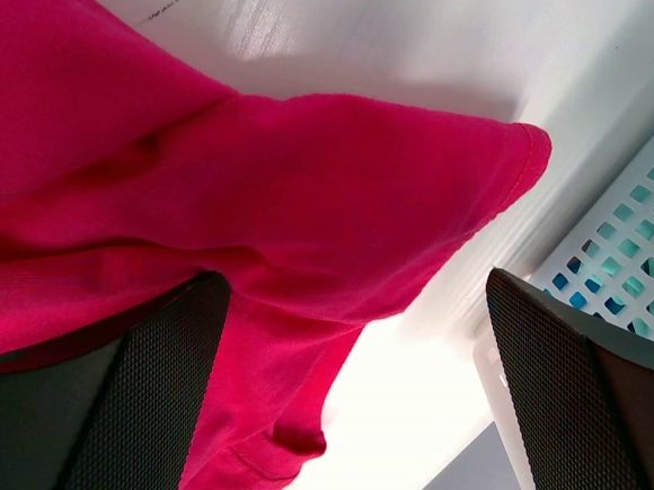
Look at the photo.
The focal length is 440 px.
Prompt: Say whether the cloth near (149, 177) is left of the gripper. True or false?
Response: True.

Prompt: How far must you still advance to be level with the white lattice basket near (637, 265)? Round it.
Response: About 2 cm.

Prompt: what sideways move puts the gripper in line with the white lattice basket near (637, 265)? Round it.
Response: Right by 12 cm.

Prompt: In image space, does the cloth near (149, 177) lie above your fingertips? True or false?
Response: True.

